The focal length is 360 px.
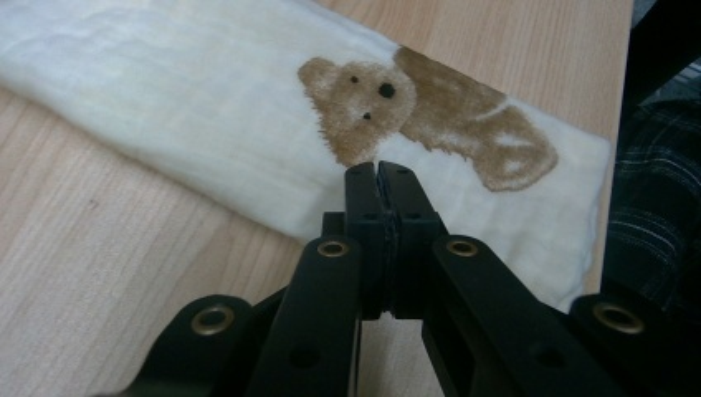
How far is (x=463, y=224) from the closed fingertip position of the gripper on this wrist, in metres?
0.029

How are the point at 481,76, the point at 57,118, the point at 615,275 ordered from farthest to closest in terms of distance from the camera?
the point at 615,275
the point at 481,76
the point at 57,118

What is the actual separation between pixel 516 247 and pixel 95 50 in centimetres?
15.2

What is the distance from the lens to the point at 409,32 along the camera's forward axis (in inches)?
5.33

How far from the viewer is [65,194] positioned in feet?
0.339

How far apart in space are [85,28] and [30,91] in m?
0.027

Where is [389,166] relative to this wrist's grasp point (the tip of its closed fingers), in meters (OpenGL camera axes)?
(0.002, 0.012, -0.002)

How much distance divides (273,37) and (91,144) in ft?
0.223

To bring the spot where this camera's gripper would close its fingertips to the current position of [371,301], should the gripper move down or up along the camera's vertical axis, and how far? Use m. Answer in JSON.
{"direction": "down", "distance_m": 0.022}

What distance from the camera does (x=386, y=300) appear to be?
0.282 ft

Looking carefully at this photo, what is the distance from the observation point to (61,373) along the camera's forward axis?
92 millimetres

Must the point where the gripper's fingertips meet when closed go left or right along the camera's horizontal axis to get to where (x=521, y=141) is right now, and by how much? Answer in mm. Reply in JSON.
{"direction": "right", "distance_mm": 52}

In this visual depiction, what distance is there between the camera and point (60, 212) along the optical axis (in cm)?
10.2

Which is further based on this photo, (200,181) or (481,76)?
(481,76)

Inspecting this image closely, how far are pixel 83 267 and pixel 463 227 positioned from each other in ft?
0.373

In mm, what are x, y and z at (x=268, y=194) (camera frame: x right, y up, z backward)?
(-25, 1, -111)

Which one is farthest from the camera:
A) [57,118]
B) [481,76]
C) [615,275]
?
[615,275]

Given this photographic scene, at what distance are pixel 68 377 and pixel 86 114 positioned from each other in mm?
75

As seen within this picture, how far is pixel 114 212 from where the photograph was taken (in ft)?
0.341

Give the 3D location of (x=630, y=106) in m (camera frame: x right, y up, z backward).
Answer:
(0.221, 0.073, -0.281)

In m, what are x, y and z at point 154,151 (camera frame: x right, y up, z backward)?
(-0.060, 0.015, -0.110)

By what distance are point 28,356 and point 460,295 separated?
109 mm

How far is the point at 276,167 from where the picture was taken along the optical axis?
11.4 cm

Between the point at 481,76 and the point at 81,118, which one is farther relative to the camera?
the point at 481,76

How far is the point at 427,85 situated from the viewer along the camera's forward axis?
130 mm

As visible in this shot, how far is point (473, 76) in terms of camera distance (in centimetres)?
13.4

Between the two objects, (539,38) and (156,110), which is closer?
(156,110)
